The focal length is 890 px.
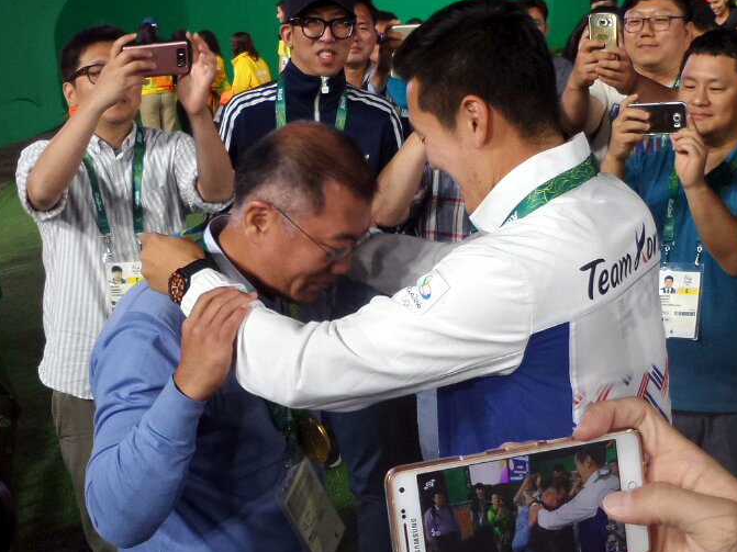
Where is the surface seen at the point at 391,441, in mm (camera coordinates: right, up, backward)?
(77, -554, -2968)

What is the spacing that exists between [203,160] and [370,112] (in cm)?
86

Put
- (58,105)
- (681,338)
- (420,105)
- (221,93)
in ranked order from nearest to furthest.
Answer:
(420,105), (681,338), (221,93), (58,105)

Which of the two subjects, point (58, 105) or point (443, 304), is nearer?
point (443, 304)

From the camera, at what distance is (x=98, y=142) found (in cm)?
278

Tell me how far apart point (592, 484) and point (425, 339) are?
1.06 ft

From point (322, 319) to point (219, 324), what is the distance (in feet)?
3.53

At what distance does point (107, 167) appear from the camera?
2.77 meters

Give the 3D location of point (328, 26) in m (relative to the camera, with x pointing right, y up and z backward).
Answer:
(-0.15, 0.94, -3.34)

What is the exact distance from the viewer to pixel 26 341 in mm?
5686

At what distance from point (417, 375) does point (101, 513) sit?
549 millimetres

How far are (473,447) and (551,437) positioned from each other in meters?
0.14

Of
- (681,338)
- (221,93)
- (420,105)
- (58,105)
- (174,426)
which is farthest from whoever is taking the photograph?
(58,105)

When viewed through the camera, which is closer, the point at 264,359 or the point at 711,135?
the point at 264,359

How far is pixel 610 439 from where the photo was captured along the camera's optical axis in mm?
1216

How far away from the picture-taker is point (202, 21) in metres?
14.0

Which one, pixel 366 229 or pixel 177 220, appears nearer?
pixel 366 229

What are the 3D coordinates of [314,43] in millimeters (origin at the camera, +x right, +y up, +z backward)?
(-202, 875, -3333)

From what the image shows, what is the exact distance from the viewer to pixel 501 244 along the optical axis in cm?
141

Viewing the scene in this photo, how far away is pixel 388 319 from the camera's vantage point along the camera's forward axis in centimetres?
139

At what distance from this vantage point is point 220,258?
171cm

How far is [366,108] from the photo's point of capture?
334cm

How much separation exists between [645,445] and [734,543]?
0.33m
